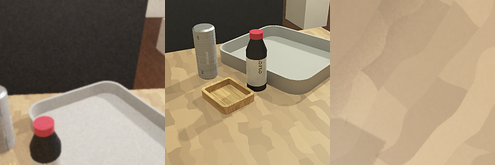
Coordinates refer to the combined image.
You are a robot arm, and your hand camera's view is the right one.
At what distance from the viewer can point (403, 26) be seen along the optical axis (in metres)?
0.276

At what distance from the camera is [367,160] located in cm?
27.6

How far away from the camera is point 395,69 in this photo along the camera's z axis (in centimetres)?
27.7

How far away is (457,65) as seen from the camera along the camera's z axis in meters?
0.287

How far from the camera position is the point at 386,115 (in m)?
0.277

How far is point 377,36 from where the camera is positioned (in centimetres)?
27.2

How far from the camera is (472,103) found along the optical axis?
292mm

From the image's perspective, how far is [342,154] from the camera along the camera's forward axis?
271 mm
